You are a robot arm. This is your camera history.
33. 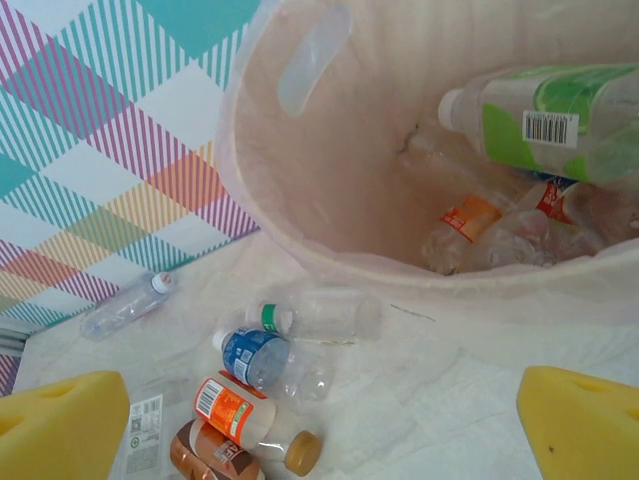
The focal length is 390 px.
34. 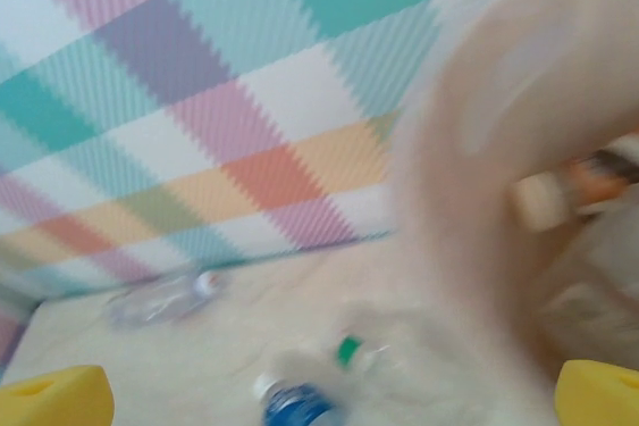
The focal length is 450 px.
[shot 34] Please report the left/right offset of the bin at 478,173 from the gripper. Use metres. The TCP must translate sideways to align with the bin at 478,173, by 0.078 meters to the right.
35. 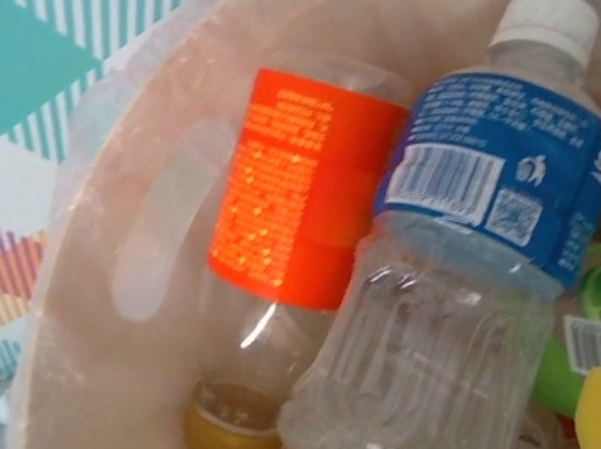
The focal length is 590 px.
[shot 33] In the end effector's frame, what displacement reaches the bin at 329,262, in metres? Reaching the bin at 329,262 means the fingers travel 0.003 meters to the right, 0.005 meters up and 0.053 meters forward.
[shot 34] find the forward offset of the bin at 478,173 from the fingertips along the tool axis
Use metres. The along-axis distance from the fingertips to the bin at 478,173 works out to 0.151 meters.
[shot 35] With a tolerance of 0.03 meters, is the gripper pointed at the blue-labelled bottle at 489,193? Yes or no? No.
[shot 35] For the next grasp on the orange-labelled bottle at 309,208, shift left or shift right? To center on the orange-labelled bottle at 309,208, the arm must translate right.
